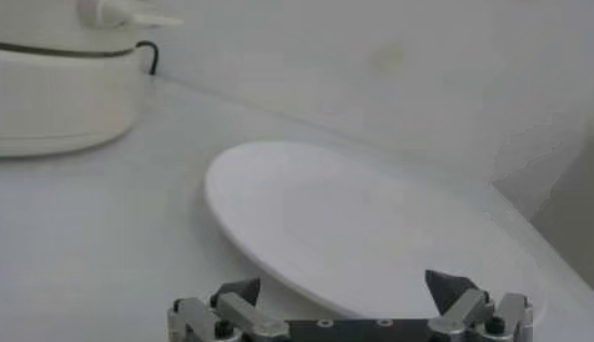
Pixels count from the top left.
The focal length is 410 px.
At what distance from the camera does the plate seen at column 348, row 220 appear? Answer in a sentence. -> I'd say 0.400 metres.
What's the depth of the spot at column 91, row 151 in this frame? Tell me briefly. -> About 0.397 metres from the camera.
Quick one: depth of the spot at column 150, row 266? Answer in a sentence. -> The camera is 0.272 metres from the spot at column 150, row 266.
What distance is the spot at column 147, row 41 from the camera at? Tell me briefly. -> Somewhere near 0.677 metres.
